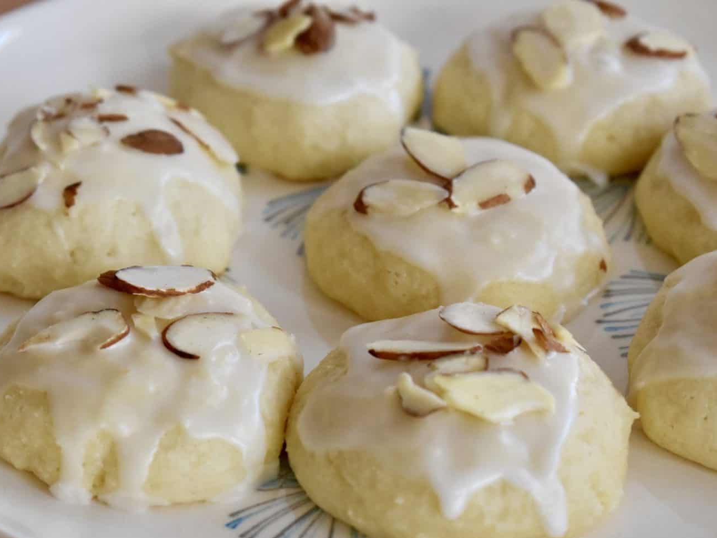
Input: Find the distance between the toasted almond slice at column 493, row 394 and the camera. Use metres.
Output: 0.251
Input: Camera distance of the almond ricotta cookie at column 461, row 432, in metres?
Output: 0.250
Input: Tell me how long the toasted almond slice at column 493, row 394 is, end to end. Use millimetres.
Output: 19
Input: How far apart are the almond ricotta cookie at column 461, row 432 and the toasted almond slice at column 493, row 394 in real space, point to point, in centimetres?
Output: 0.8
